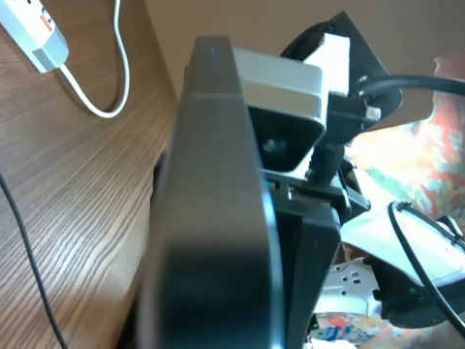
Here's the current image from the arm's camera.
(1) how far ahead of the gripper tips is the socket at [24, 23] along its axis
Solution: Around 31.0 cm.
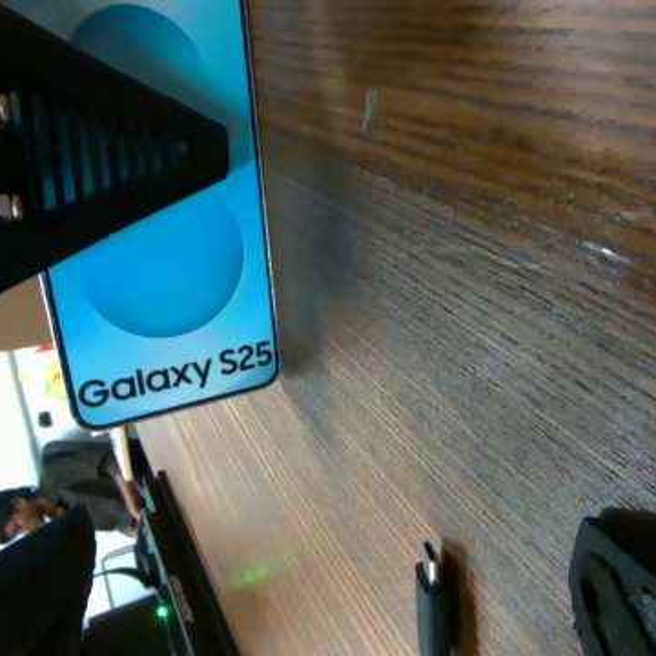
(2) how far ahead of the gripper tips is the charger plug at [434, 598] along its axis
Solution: Around 2.5 cm.
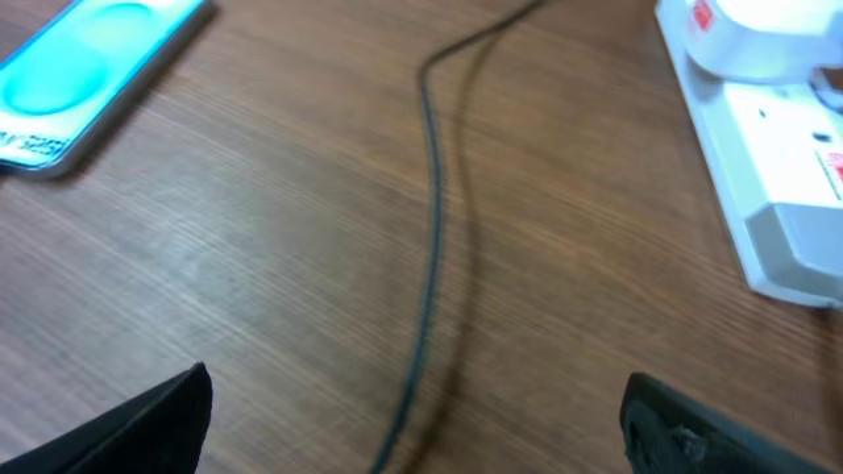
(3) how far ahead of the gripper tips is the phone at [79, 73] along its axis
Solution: Around 14.9 cm.
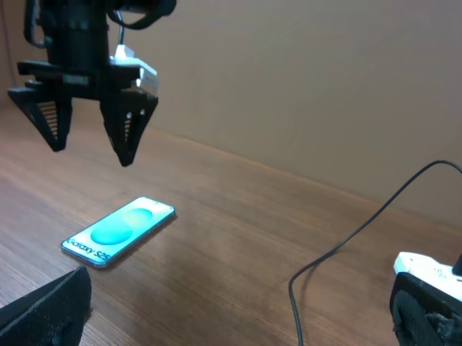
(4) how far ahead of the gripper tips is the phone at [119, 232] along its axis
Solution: Around 25.2 cm.
